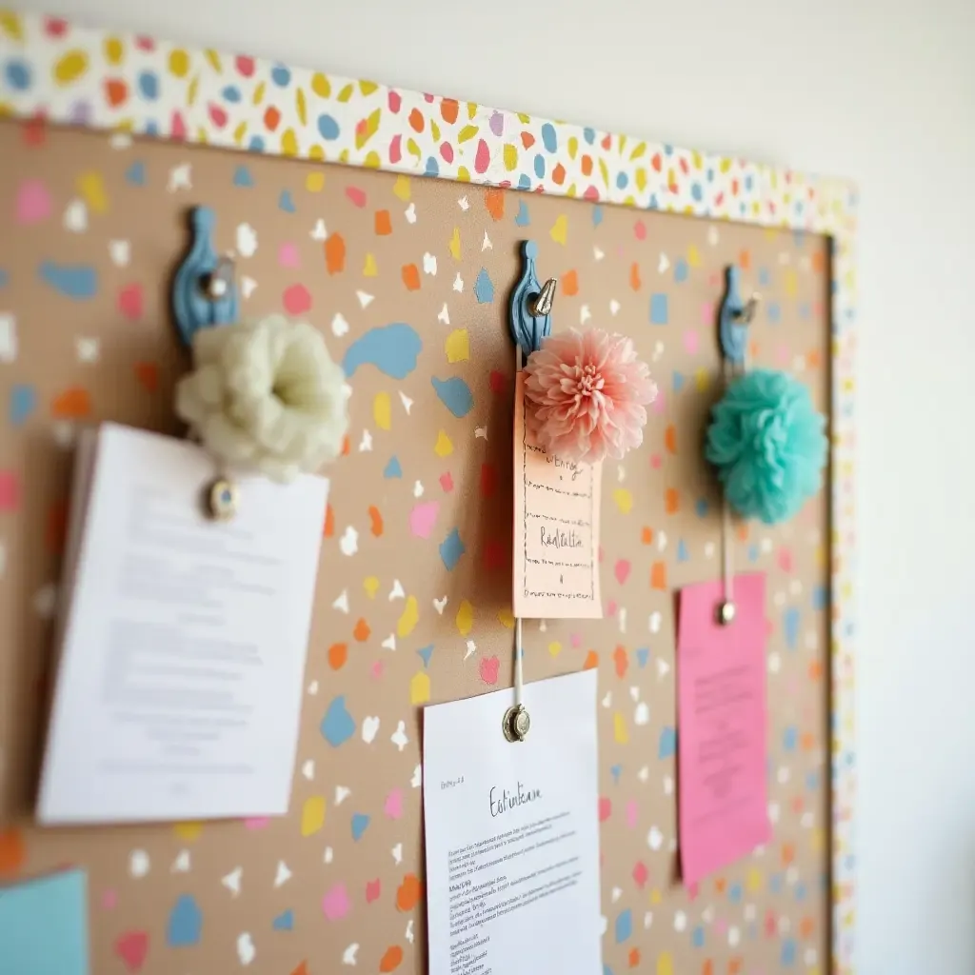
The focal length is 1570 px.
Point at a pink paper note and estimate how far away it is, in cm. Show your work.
Pixel: (721, 726)
Edges: (715, 869), (735, 577)
Span in the image = sqrt((735 - 715)**2 + (869 - 577)**2) = 293 px
Physical span ~ 15.7 cm
Distance = focal length * physical span / span in the image = 1570 * 15.7 / 293 = 84.1 cm
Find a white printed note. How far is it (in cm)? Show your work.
Pixel: (178, 638)
Edges: (161, 819), (196, 447)
Span in the image = sqrt((196 - 161)**2 + (819 - 447)**2) = 374 px
Physical span ~ 14.4 cm
Distance = focal length * physical span / span in the image = 1570 * 14.4 / 374 = 60.4 cm
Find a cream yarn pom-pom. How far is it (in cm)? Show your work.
Pixel: (266, 397)
Edges: (193, 352), (341, 444)
Span in the image = sqrt((341 - 193)**2 + (444 - 352)**2) = 174 px
Physical span ~ 6.7 cm
Distance = focal length * physical span / span in the image = 1570 * 6.7 / 174 = 60.5 cm
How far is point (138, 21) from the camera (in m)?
0.62
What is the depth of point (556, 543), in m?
0.73
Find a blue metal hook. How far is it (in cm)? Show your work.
Pixel: (203, 282)
Edges: (190, 346), (206, 207)
Span in the image = sqrt((206 - 190)**2 + (346 - 207)**2) = 140 px
Physical span ~ 5.5 cm
Distance = focal length * physical span / span in the image = 1570 * 5.5 / 140 = 61.7 cm
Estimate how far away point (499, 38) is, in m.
0.73
